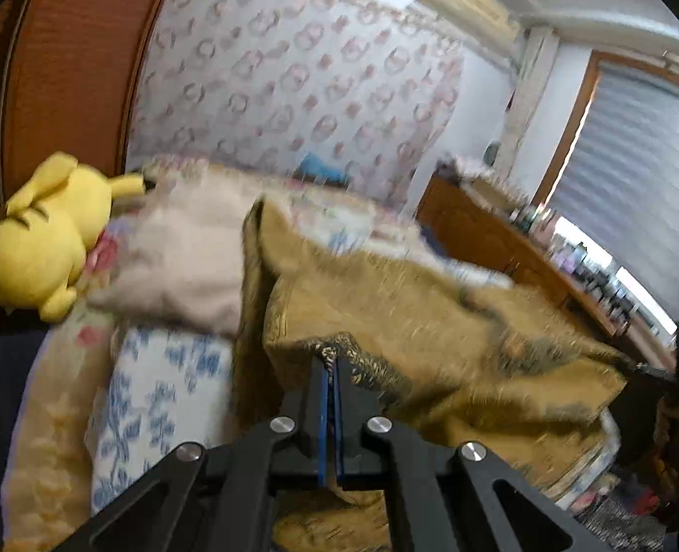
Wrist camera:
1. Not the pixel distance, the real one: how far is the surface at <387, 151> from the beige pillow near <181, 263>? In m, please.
2.15 metres
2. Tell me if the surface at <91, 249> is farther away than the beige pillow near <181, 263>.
Yes
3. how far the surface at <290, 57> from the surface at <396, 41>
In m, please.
0.75 metres
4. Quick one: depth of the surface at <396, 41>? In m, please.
1.62 metres
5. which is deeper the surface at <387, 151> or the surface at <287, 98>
The surface at <387, 151>
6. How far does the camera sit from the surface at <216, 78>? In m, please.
1.54 metres
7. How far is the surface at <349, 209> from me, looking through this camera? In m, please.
1.43 metres
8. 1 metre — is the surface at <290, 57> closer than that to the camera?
No
